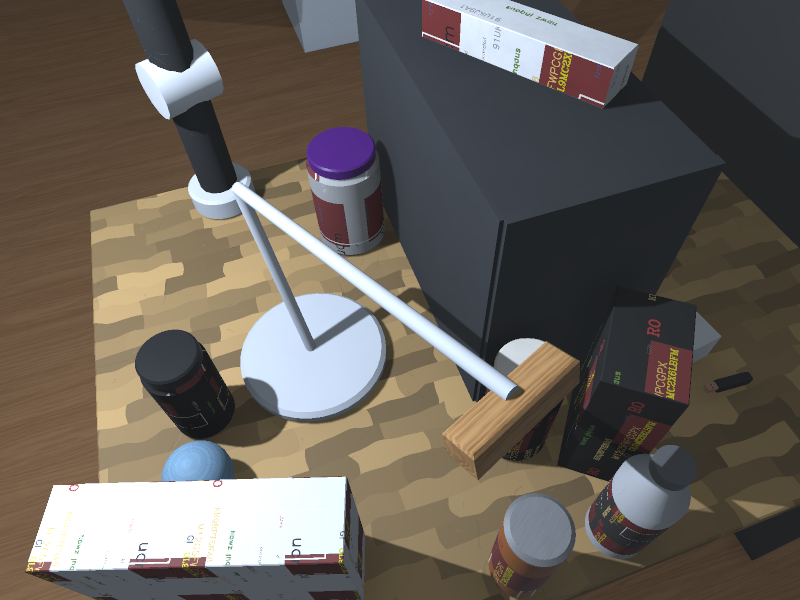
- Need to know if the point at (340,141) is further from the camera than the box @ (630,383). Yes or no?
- Yes.
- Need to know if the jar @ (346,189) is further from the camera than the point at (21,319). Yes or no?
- No.
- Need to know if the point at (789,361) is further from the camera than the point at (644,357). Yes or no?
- Yes.
